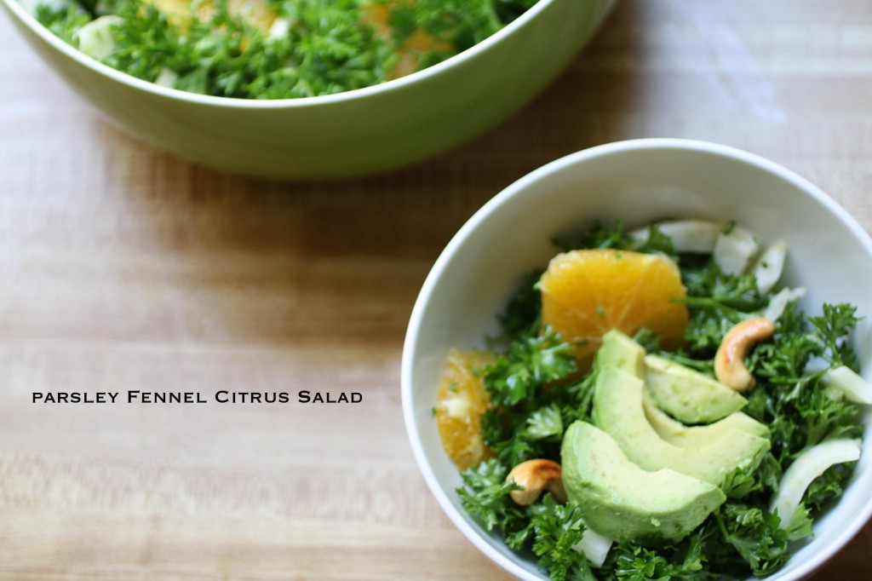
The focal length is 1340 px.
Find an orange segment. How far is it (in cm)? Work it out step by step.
Pixel: (612, 296)
Opposite edges: (542, 295), (684, 296)
Span in the image = sqrt((684 - 542)^2 + (296 - 295)^2) = 142 px
Actual span: about 4.9 cm
Depth = focal length * actual span / span in the image = 1340 * 4.9 / 142 = 46.2 cm
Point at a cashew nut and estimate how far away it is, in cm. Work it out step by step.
Pixel: (739, 352)
Opposite edges: (725, 384), (758, 317)
Span in the image = sqrt((758 - 725)^2 + (384 - 317)^2) = 75 px
Actual span: about 2.6 cm
Depth = focal length * actual span / span in the image = 1340 * 2.6 / 75 = 46.5 cm
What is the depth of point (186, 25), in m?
0.491
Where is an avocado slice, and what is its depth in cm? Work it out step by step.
Pixel: (656, 448)
Opposite edges: (594, 401), (754, 468)
Span in the image = sqrt((754 - 594)^2 + (468 - 401)^2) = 173 px
Actual span: about 5.7 cm
Depth = focal length * actual span / span in the image = 1340 * 5.7 / 173 = 44.2 cm
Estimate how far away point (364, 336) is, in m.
0.505
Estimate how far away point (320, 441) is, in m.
0.494
